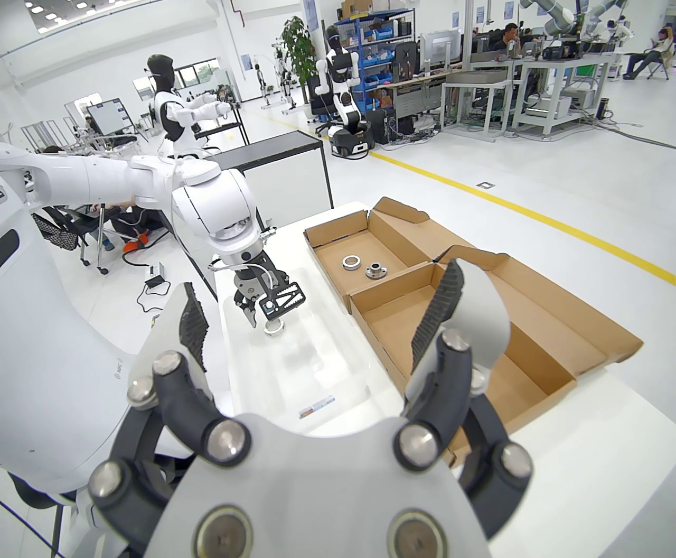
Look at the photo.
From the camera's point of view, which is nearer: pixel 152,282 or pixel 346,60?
pixel 152,282
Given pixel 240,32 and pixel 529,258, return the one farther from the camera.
pixel 240,32
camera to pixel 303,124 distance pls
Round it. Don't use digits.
four hundred thirty-nine centimetres
